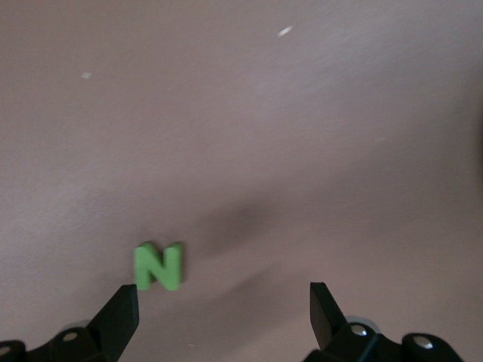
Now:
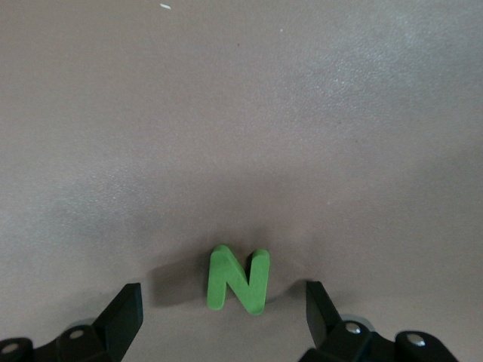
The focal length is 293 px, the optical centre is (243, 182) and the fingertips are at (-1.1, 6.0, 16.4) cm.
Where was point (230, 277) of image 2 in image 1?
[150, 266]
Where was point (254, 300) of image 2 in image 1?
[171, 280]
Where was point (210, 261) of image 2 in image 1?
[134, 255]
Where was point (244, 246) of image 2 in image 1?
[161, 242]
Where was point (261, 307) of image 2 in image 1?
[176, 285]
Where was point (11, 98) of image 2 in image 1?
out of view
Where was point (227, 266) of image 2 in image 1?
[147, 258]
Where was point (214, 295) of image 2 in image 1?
[140, 279]
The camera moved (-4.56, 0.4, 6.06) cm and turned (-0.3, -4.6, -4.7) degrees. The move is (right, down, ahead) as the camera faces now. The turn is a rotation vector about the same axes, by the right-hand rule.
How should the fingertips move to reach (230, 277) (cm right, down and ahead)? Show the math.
Match in image 1: (150, 266)
Lens distortion: small
Without the rotation = (150, 266) rotated by (0.3, 4.6, 4.7) degrees = (169, 256)
Shift in x = 169 − 230 = -61 px
Pixels from centre = 169 − 243 = -74 px
Depth = (focal length × move right − pixels from centre × move ahead) ÷ shift = (293 × (-4.56) − (-74) × 6.06) ÷ (-61) = (-1336.08 − (-448.44)) ÷ (-61) = -887.64 ÷ (-61) = 14.6 cm
Right of the camera = (x − centre x) × depth ÷ focal length = (230 − 243) × 14.6 ÷ 293 = -0.6 cm
Down from the camera = (y − centre y) × depth ÷ focal length = (277 − 182) × 14.6 ÷ 293 = 4.7 cm
Offset = (right, down, depth) − fingertips = (-0.6, 4.7, 14.6) − (-1.1, 6.0, 16.4) = (0.5, -1.3, -1.8) cm
Between the fingers? maybe
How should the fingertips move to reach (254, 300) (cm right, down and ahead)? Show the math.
Match in image 1: (171, 280)
Lens distortion: small
Without the rotation = (171, 280) rotated by (0.3, 4.6, 4.7) degrees = (188, 271)
Shift in x = 188 − 254 = -66 px
Pixels from centre = 188 − 243 = -55 px
Depth = (focal length × move right − pixels from centre × move ahead) ÷ shift = (293 × (-4.56) − (-55) × 6.06) ÷ (-66) = (-1336.08 − (-333.3)) ÷ (-66) = -1002.78 ÷ (-66) = 15.2 cm
Right of the camera = (x − centre x) × depth ÷ focal length = (254 − 243) × 15.2 ÷ 293 = 0.6 cm
Down from the camera = (y − centre y) × depth ÷ focal length = (300 − 182) × 15.2 ÷ 293 = 6.1 cm
Offset = (right, down, depth) − fingertips = (0.6, 6.1, 15.2) − (-1.1, 6.0, 16.4) = (1.7, 0.1, -1.2) cm
Between the fingers? yes
